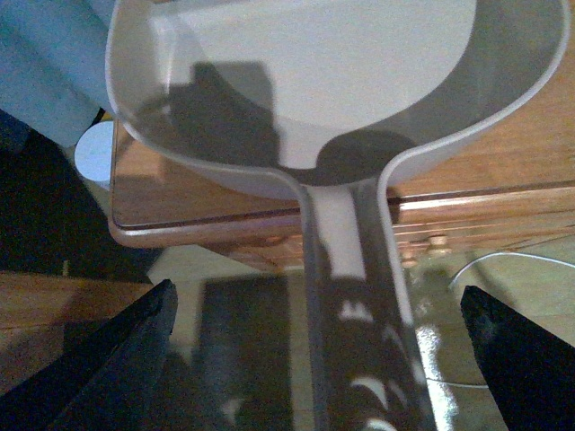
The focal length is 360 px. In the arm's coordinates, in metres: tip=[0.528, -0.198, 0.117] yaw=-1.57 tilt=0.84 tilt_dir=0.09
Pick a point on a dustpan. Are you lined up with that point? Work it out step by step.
Dustpan: pixel (314, 72)
Where the gripper would land if lowered vertically: (318, 300)
Error right in the image ≈ 0.000 m
Error up in the image ≈ 0.143 m
Image right, in the arm's axes = (cos(yaw), sin(yaw)) = (cos(-1.57), sin(-1.57)) = (0.001, -1.000)
Image up, in the arm's axes = (-sin(yaw), cos(yaw)) = (1.000, 0.001)
Move = error right · image right + error up · image up = 0.000 · (0.001, -1.000) + 0.143 · (1.000, 0.001) = (0.143, 0.000) m
Target = tip + move = (0.528, -0.198) + (0.143, 0.000) = (0.671, -0.198) m
Length of the move = √(0.143² + 0.000²) = 0.143 m
Lined up (within 0.02 m)? 0.143 ≥ 0.02, so no
